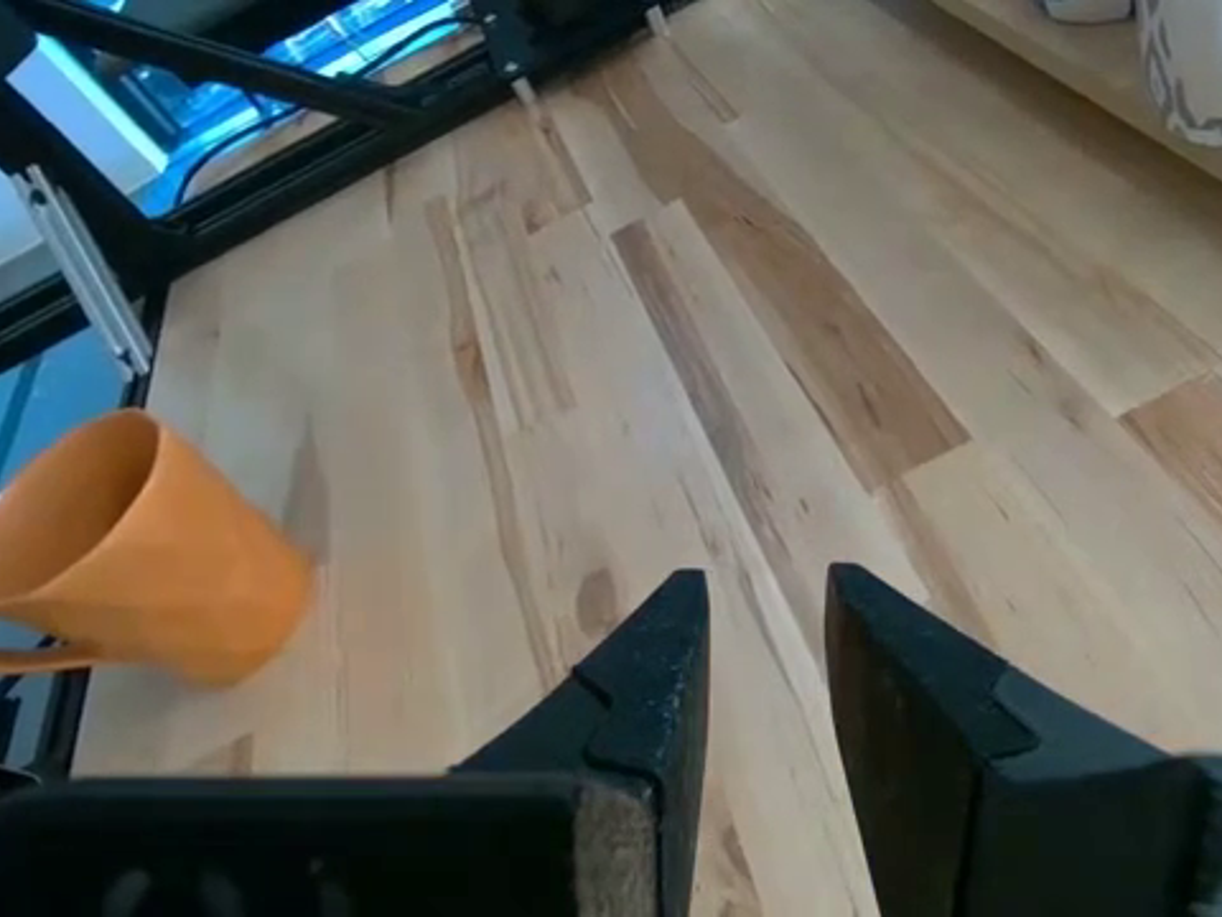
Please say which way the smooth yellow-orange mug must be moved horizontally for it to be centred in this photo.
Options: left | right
right
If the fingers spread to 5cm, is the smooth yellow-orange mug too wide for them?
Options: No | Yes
Yes
